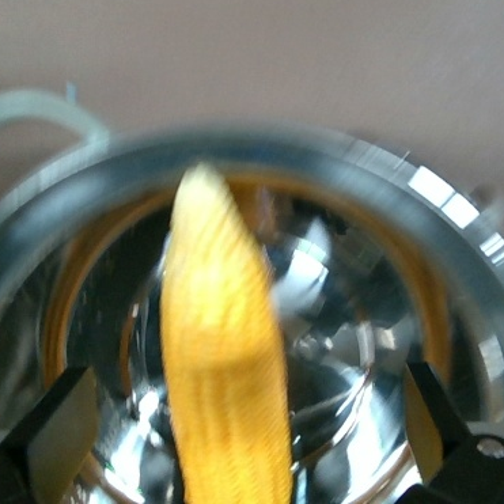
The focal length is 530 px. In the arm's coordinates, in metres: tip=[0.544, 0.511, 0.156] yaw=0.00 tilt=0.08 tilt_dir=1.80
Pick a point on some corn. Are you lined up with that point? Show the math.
Corn: at (223, 341)
Where the gripper would land: (260, 330)
Error right in the picture: about -0.013 m
Error up in the picture: about -0.003 m
Picture right, in the arm's axes = (cos(yaw), sin(yaw)) = (cos(0.00), sin(0.00)) = (1.000, 0.000)
Picture up, in the arm's axes = (-sin(yaw), cos(yaw)) = (0.000, 1.000)
Move = error right * picture right + error up * picture up = -0.013 * (1.000, 0.000) + (-0.003) * (0.000, 1.000) = (-0.013, -0.003) m
Target = tip + move = (0.544, 0.511) + (-0.013, -0.003) = (0.531, 0.508) m
Length of the move = sqrt((-0.013)^2 + (-0.003)^2) = 0.013 m
Lined up (within 0.02 m)? 0.013 < 0.02, so yes
